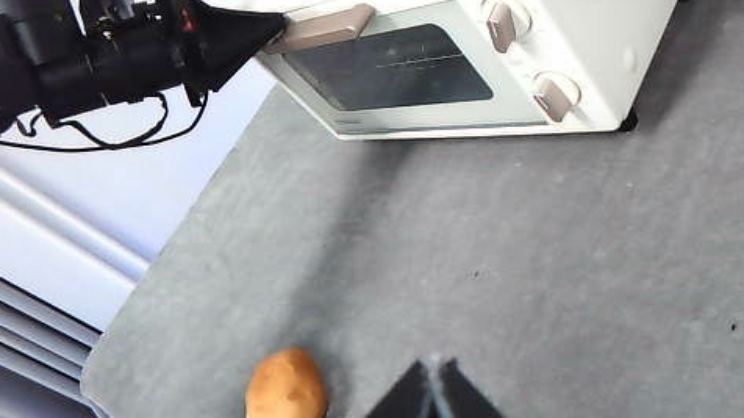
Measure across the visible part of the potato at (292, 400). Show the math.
Actual size ≈ 6.4 cm
Opposite edges: (246, 400), (325, 400)
Size in the image = 325 − 246 = 79 px
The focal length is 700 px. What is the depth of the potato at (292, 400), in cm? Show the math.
Distance = focal length × actual size ÷ size in the image = 700 × 6.4 ÷ 79 = 56.7 cm
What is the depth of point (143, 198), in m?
1.600
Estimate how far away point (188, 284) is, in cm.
86.4
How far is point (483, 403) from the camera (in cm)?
11.0
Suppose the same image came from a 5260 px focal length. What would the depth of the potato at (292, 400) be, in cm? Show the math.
Distance = focal length × actual size ÷ size in the image = 5260 × 6.4 ÷ 79 = 426.1 cm
